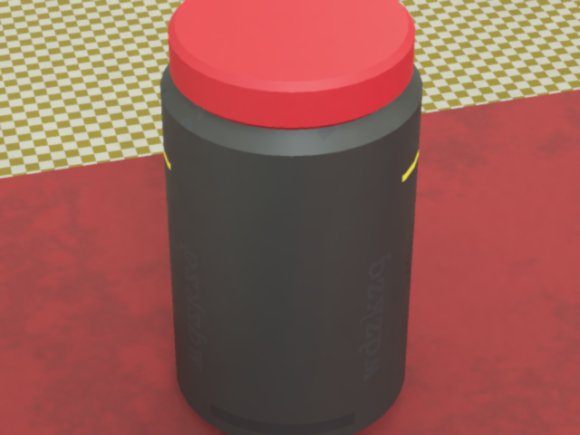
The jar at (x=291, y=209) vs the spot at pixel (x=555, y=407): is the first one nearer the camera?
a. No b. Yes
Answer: b
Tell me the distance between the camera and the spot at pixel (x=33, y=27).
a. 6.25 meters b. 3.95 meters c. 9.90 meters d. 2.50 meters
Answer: d
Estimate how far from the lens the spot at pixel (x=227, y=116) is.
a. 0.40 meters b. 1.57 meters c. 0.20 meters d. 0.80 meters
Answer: a
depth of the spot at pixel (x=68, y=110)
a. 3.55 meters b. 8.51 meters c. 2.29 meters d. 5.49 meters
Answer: c
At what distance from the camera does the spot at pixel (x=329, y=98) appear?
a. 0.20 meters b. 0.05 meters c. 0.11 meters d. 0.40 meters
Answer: d
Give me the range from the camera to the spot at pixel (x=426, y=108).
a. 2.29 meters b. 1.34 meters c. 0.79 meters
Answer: a
